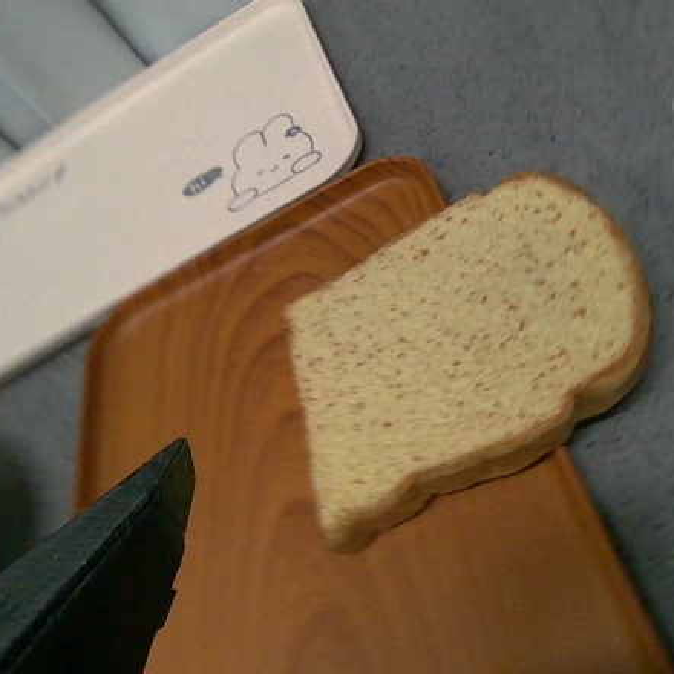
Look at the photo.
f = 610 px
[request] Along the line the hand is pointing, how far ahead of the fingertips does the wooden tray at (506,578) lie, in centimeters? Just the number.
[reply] 5.8
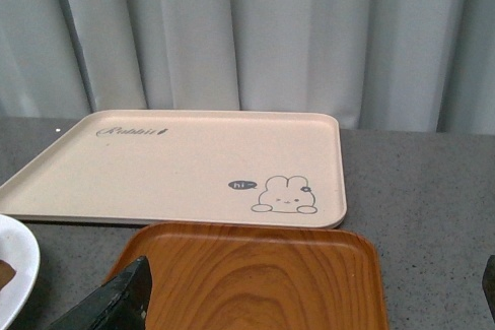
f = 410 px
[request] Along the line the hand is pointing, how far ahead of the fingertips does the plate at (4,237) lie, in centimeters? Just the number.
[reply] 20.2
